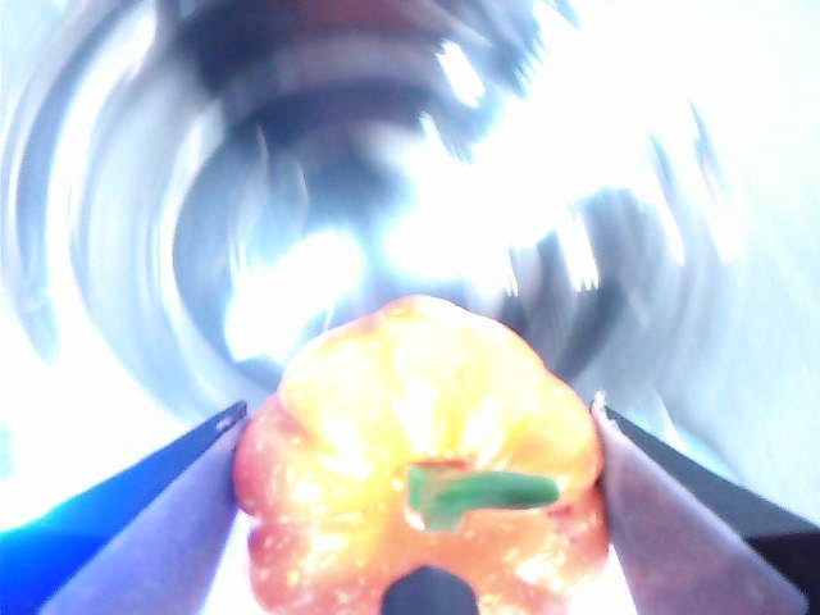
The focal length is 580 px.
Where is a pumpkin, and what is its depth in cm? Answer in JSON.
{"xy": [422, 487], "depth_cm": 9.3}
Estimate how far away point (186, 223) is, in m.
0.27
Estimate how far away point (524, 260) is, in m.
0.31
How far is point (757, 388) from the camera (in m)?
0.34
